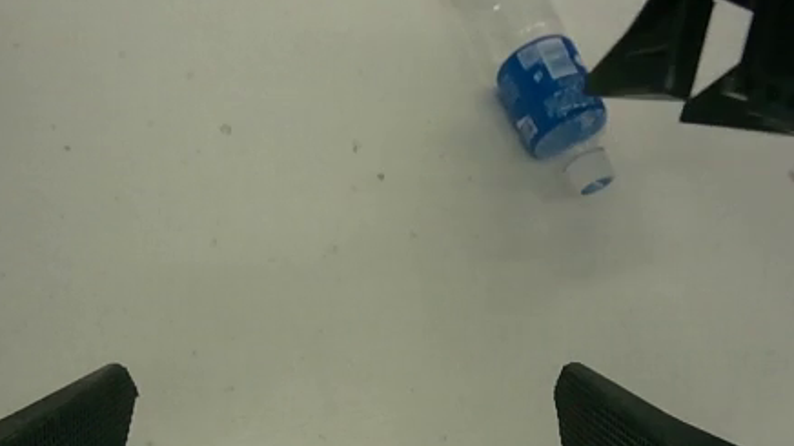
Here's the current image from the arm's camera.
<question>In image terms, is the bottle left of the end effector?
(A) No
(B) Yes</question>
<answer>(A)</answer>
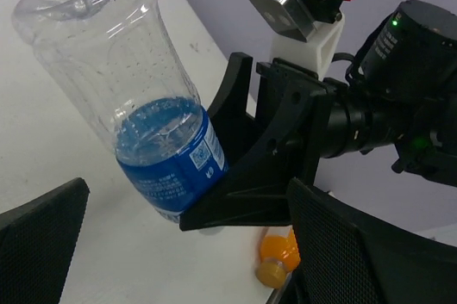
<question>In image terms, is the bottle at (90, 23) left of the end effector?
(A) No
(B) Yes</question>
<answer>(B)</answer>
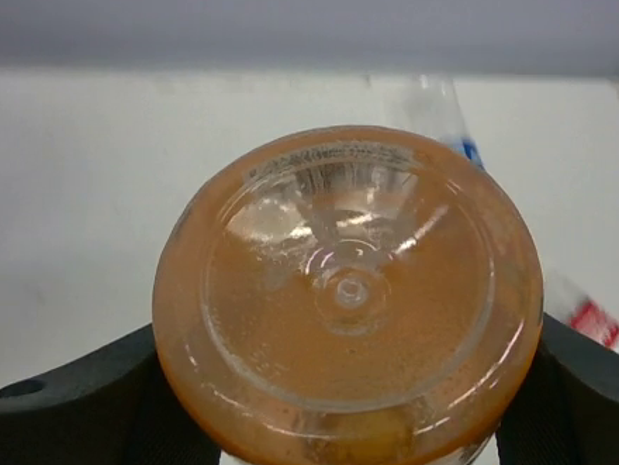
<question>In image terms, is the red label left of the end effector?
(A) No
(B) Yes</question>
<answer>(A)</answer>
